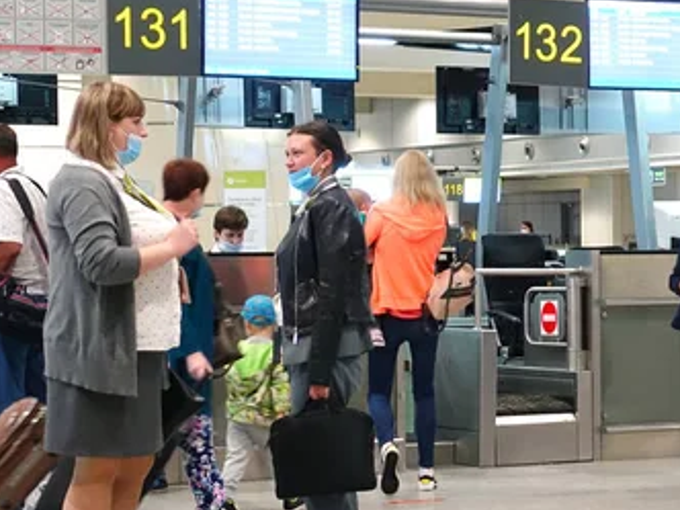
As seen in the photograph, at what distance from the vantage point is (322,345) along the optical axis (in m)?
5.67

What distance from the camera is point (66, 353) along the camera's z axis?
5.34 m

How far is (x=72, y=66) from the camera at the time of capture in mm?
10257

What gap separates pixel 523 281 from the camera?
14204 mm

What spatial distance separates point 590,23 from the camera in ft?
38.5

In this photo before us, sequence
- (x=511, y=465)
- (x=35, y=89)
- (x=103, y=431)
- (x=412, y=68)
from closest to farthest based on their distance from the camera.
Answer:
(x=103, y=431)
(x=511, y=465)
(x=35, y=89)
(x=412, y=68)

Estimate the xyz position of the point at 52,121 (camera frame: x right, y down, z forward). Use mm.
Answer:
(-2377, -1100, 15834)

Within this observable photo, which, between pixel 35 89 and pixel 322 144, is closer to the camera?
pixel 322 144

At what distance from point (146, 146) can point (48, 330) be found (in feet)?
40.2

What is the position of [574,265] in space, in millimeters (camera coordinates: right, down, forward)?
(1378, 60, 11118)

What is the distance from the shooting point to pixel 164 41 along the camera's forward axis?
1049 cm

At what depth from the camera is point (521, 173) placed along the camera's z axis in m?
29.4

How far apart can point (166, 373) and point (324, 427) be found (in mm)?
506

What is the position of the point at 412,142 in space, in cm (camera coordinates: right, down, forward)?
(111, -172, 2893)

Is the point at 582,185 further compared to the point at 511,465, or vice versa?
the point at 582,185

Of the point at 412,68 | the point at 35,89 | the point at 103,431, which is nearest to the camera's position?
the point at 103,431

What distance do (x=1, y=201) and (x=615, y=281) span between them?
4.46 m

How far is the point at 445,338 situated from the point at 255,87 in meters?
6.88

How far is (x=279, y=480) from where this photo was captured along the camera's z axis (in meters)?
5.70

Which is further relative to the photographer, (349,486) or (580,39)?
(580,39)

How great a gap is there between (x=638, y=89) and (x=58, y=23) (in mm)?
3810

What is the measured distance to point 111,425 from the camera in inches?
211

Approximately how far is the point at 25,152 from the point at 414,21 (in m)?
4.34
